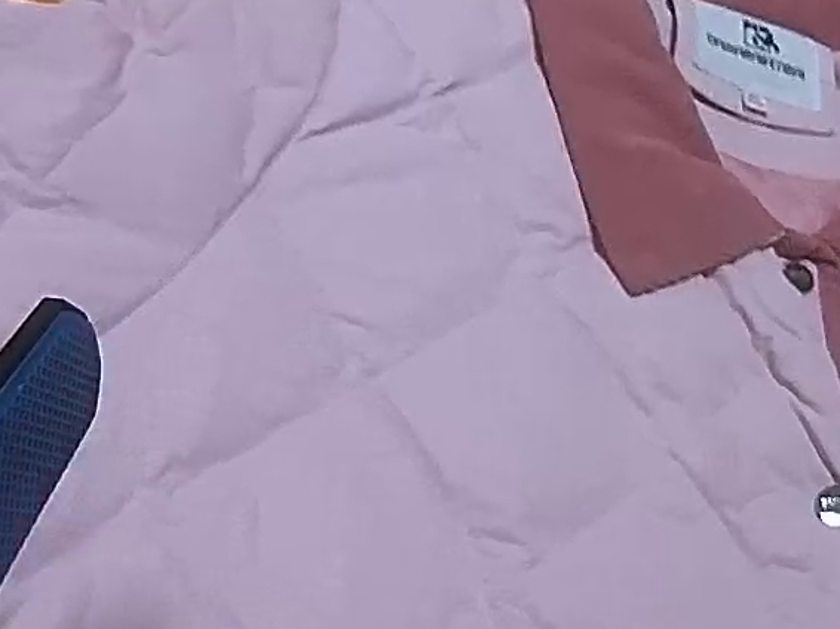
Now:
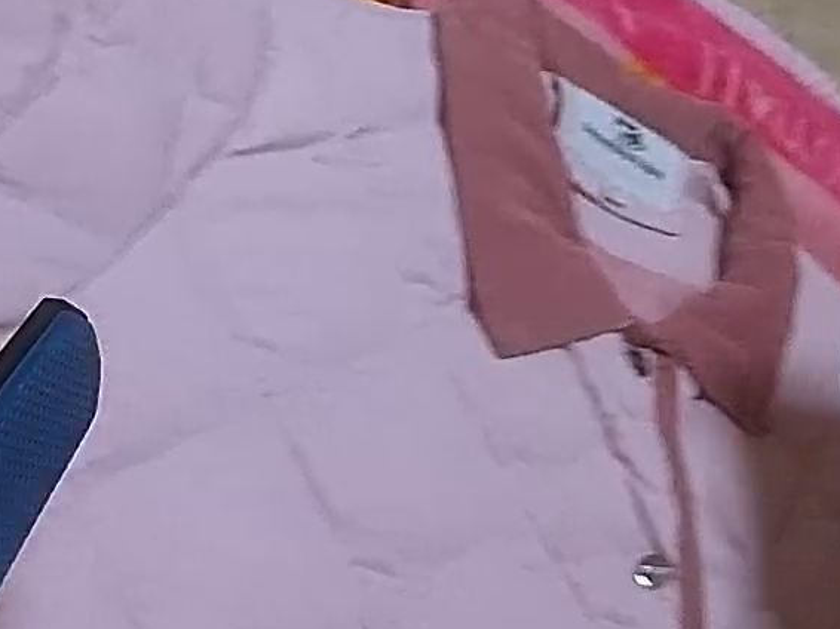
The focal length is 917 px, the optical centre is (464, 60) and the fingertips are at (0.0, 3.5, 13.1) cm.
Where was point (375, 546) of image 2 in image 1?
[497, 514]
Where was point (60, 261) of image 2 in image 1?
[130, 269]
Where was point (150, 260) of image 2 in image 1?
[227, 253]
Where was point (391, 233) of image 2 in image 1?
[493, 184]
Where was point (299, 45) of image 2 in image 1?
[372, 14]
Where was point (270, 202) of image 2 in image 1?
[354, 175]
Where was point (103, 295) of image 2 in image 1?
[178, 296]
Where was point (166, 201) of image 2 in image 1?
[241, 193]
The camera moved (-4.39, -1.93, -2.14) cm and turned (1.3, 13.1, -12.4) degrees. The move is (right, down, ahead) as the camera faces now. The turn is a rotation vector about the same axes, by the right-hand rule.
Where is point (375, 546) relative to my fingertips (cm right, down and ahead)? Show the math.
Same point in image 1: (497, 514)
Lens distortion: noticeable, but triangulation still works here
With the camera's turn undone = (497, 514) rotated by (-1.3, -13.1, 12.4) degrees = (180, 528)
Disparity in x = 180 - 375 = -195 px
Pixels from centre = 180 - 464 = -284 px
Depth = (focal length * move right - pixels from centre * move ahead) / disparity = (917 * (-4.39) - (-284) * (-2.14)) / (-195) = (-4025.63 - 607.76) / (-195) = -4633.39 / (-195) = 23.8 cm
Right of the camera ≈ -2.6 cm
Down from the camera ≈ 14.1 cm
From the fingertips = (right, down, depth) - fingertips = (-2.6, 14.1, 23.8) - (0.0, 3.5, 13.1) = (-2.6, 10.6, 10.7) cm
Between the fingers? no
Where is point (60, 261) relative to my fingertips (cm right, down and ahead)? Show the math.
Same point in image 1: (130, 269)
Lens distortion: noticeable, but triangulation still works here
With the camera's turn undone = (130, 269) rotated by (-1.3, -13.1, 12.4) degrees = (-182, 207)
Disparity in x = -182 - 60 = -242 px
Pixels from centre = -182 - 464 = -646 px
Depth = (focal length * move right - pixels from centre * move ahead) / disparity = (917 * (-4.39) - (-646) * (-2.14)) / (-242) = (-4025.63 - 1382.44) / (-242) = -5408.07 / (-242) = 22.3 cm
Right of the camera ≈ -10.8 cm
Down from the camera ≈ 5.4 cm
From the fingertips = (right, down, depth) - fingertips = (-10.8, 5.4, 22.3) - (0.0, 3.5, 13.1) = (-10.8, 1.9, 9.2) cm
Between the fingers? no
